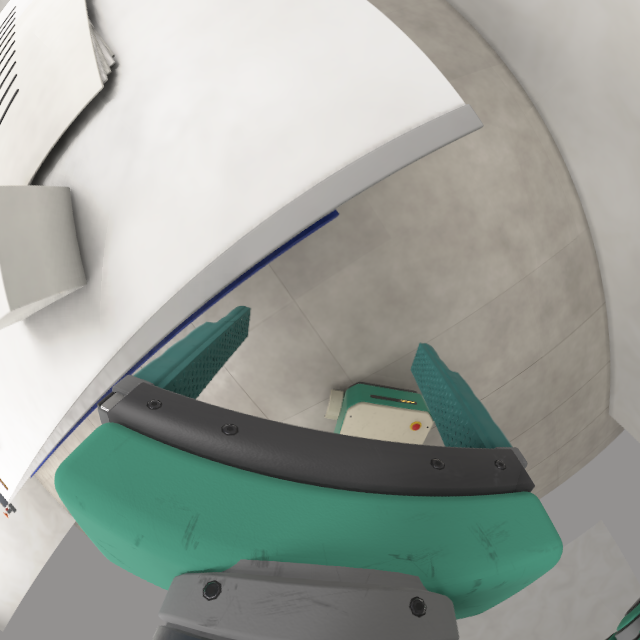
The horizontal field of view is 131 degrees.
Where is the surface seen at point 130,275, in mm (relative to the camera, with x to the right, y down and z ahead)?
(-155, -36, 191)

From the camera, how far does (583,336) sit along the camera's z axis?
1.051m

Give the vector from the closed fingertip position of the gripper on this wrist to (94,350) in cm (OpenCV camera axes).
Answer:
(-23.7, 1.6, 0.9)

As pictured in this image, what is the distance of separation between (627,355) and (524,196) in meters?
1.151

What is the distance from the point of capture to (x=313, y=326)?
1.127 meters

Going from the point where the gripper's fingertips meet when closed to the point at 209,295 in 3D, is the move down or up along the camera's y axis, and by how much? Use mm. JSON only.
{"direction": "up", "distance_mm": 32}

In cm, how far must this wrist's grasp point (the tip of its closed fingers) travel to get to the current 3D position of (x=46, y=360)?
35.9

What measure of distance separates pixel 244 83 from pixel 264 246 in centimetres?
12.5

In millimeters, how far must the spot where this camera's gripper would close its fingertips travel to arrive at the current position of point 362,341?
943

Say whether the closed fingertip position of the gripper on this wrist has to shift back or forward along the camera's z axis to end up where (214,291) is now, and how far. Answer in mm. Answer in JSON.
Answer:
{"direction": "back", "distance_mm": 21}

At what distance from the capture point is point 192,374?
118 mm

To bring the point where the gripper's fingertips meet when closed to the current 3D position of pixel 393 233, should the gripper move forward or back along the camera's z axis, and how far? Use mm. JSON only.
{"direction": "forward", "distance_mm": 788}

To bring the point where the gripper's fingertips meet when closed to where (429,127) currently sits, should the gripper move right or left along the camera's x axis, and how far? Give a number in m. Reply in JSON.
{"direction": "right", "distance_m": 0.062}

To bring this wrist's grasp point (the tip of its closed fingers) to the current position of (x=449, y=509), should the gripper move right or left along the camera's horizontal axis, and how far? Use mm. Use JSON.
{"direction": "right", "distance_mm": 21}

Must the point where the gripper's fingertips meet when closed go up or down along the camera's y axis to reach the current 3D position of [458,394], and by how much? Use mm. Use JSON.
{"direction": "down", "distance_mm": 25}

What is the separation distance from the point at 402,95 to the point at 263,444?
0.690 feet

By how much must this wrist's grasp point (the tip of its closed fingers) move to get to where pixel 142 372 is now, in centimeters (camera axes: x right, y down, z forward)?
(-8.2, 0.6, -11.1)

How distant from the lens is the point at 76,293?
20.0cm

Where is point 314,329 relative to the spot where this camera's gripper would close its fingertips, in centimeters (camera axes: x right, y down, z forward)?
(-3.2, 2.4, 92.3)

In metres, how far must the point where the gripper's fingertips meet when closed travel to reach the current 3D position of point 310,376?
1.017
